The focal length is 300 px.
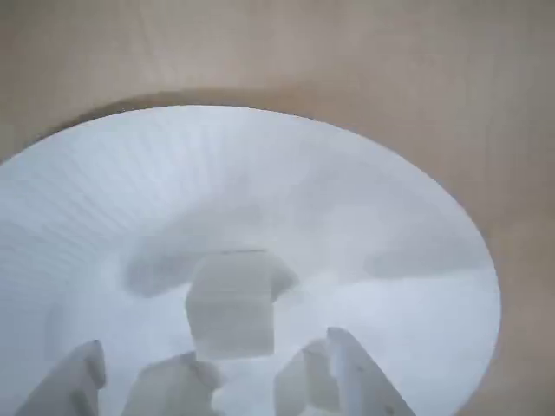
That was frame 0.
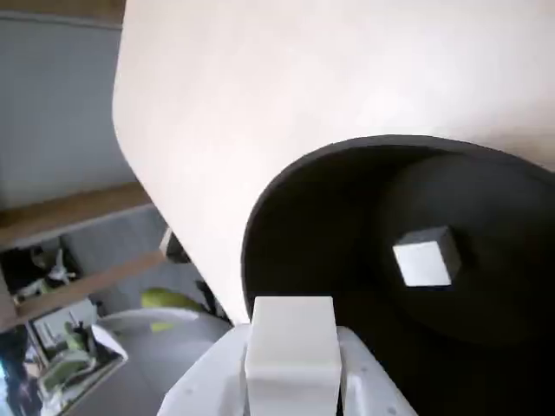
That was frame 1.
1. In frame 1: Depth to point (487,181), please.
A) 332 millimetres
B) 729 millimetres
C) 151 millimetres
C)
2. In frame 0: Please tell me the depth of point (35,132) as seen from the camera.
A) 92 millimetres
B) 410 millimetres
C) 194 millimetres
A)
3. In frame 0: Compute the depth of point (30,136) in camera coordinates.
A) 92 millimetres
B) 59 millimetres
A)
